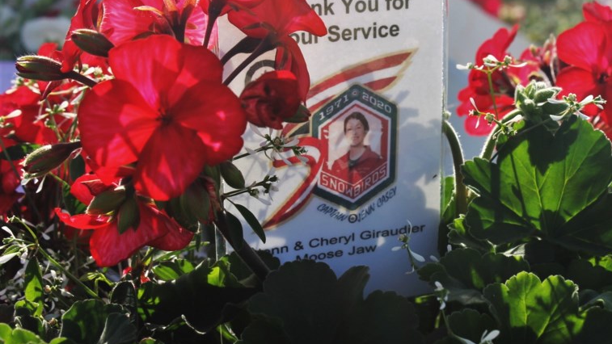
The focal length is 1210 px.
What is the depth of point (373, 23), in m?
0.398
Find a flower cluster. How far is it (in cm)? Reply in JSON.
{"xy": [158, 95], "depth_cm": 32.3}
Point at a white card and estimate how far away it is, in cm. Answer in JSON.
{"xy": [362, 127], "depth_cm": 40.4}
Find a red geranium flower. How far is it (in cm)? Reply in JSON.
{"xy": [161, 115], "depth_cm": 32.4}
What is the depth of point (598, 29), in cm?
41.6
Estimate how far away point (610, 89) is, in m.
0.410
